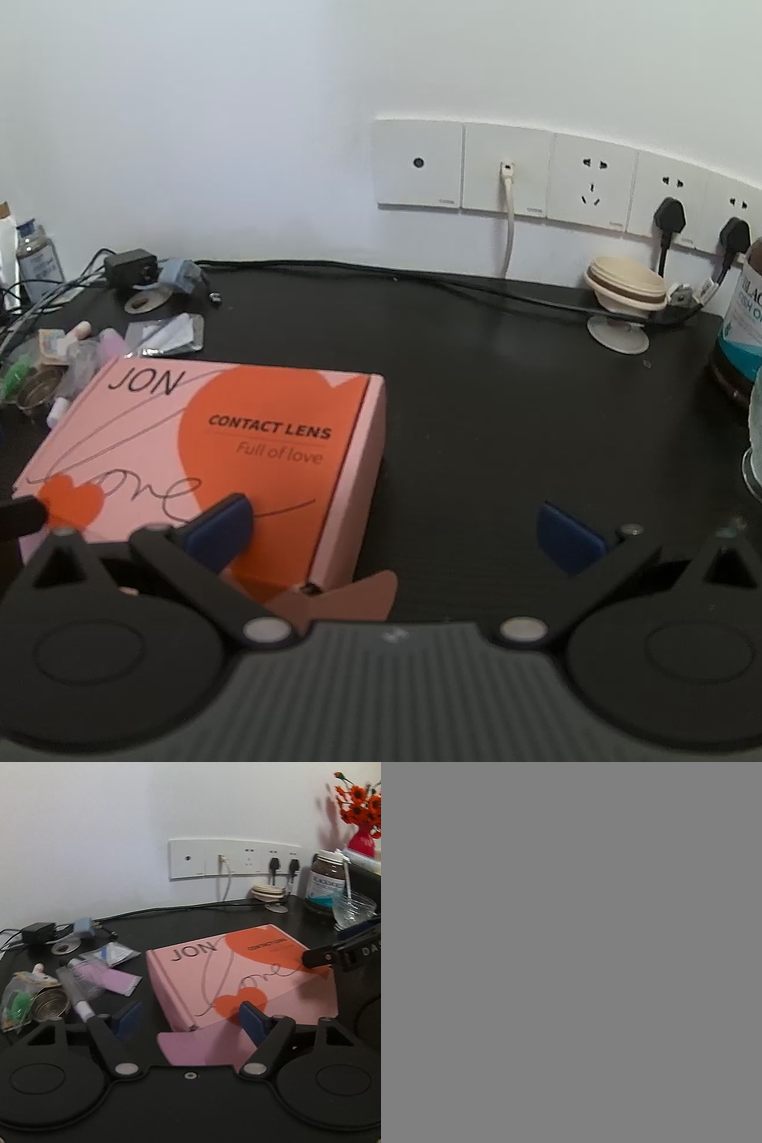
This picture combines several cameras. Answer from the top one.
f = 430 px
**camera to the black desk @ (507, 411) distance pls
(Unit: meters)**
About 0.275 m.

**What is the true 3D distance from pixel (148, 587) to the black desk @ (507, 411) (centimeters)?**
Roughly 24.1 cm in a straight line.

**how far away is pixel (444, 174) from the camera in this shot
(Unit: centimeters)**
Looks like 38.3 cm.

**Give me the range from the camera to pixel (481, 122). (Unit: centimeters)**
Its depth is about 34.4 cm.

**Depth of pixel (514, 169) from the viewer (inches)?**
I'd estimate 14.3 in.

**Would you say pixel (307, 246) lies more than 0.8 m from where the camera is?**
nope

